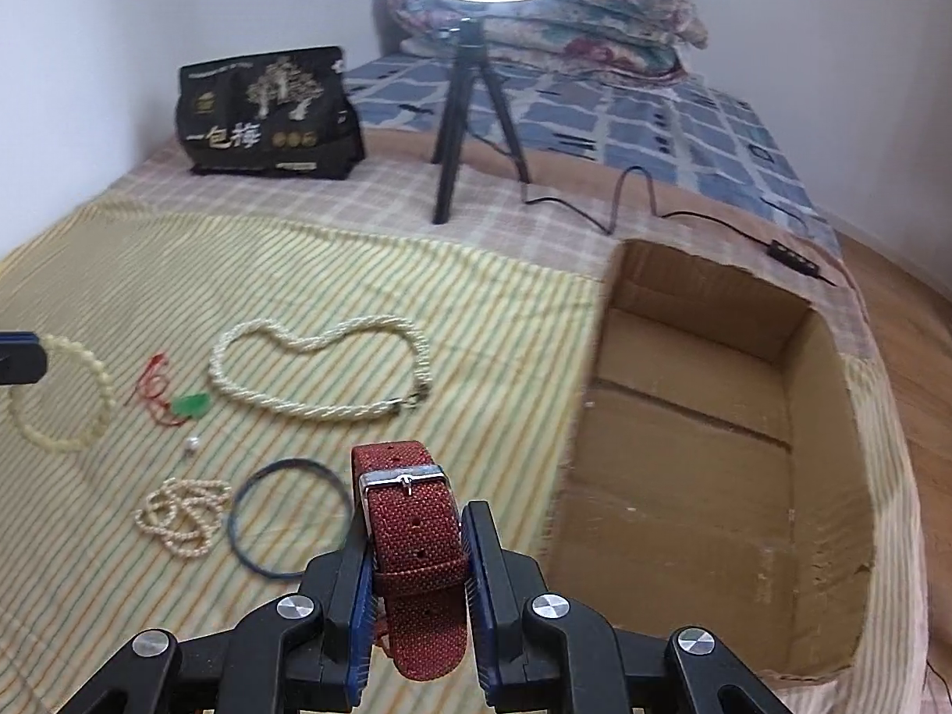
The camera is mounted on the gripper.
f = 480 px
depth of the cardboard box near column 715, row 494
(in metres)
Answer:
0.235 metres
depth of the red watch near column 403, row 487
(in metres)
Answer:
0.104 metres
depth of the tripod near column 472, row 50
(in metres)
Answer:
0.352 metres
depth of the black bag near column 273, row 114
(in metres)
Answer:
0.453 metres
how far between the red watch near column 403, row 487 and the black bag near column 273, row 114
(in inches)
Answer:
19.9 inches
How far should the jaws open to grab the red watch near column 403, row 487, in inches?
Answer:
0.8 inches
